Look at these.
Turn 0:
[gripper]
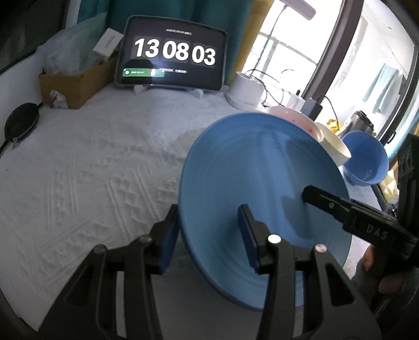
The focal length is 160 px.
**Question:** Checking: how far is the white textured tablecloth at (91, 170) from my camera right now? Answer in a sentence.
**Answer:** From the viewpoint of this photo, the white textured tablecloth at (91, 170) is 14.4cm away.

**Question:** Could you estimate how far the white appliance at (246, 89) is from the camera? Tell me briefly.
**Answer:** The depth at the white appliance at (246, 89) is 35.4cm.

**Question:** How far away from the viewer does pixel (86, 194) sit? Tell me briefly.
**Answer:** Pixel (86, 194) lies at roughly 12.5cm from the camera.

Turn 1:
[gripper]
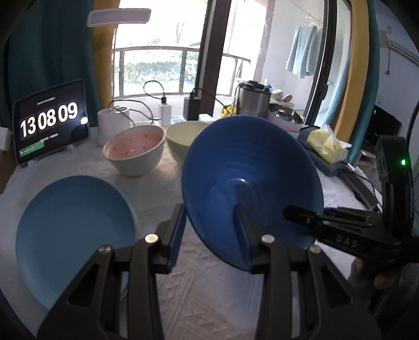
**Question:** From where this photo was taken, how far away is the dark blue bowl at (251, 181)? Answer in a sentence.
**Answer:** Relative to the camera, the dark blue bowl at (251, 181) sits at a depth of 20.9cm.

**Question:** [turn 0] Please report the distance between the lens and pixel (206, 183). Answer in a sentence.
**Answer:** Seen from the camera, pixel (206, 183) lies at a depth of 12.7cm.

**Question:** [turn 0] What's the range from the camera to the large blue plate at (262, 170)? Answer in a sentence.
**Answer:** Relative to the camera, the large blue plate at (262, 170) sits at a depth of 15.8cm.

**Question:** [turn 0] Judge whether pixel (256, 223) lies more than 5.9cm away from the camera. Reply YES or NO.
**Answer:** YES

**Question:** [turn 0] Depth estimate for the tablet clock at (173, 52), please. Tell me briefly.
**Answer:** The tablet clock at (173, 52) is at a depth of 27.5cm.

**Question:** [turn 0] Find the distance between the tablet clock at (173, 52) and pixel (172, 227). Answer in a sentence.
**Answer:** Going straight from the tablet clock at (173, 52) to pixel (172, 227) covers 34.6cm.

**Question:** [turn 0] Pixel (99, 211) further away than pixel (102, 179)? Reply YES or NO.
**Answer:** NO

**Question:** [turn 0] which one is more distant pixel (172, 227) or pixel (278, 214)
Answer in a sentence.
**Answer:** Looking at pixel (172, 227) and pixel (278, 214), the one further back is pixel (278, 214).

